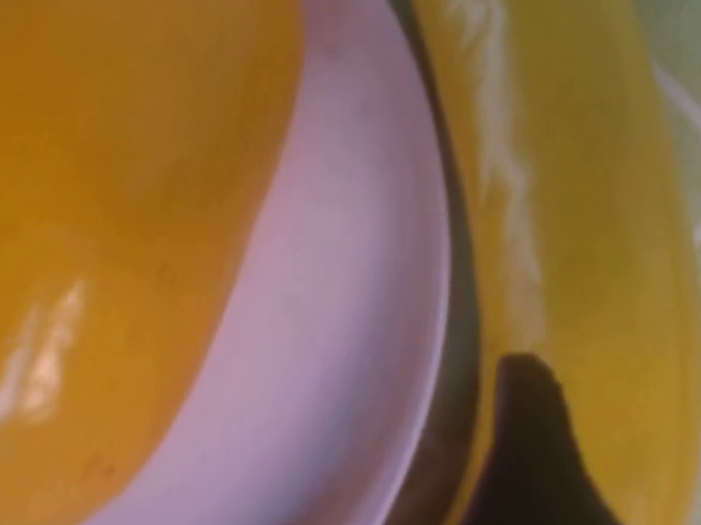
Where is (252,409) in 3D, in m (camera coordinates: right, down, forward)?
(-0.022, 0.034, 0.209)

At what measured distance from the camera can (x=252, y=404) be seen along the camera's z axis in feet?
0.686

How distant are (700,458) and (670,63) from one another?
0.295 ft

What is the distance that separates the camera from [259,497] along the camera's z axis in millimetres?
207

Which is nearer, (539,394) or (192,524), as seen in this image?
(539,394)

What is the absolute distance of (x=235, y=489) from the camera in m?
0.207

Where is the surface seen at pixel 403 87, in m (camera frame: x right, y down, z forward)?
(0.012, -0.039, 0.201)

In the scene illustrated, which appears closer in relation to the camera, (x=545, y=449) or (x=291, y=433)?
(x=545, y=449)

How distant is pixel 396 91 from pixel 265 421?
0.263 feet

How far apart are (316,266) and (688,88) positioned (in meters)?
0.095

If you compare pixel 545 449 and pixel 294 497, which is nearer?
pixel 545 449

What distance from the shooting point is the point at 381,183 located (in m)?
0.204

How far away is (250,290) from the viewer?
0.696 ft

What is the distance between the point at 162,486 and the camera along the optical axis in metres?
0.210

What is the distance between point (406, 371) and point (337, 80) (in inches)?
2.68

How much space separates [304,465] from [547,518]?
134mm

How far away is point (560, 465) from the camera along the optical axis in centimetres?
8.6

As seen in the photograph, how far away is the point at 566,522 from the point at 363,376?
0.423 feet

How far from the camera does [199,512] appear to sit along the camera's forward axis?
0.208 m

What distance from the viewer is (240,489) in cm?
20.7

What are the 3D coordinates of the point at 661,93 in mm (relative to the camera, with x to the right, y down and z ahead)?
(72, -39, 209)
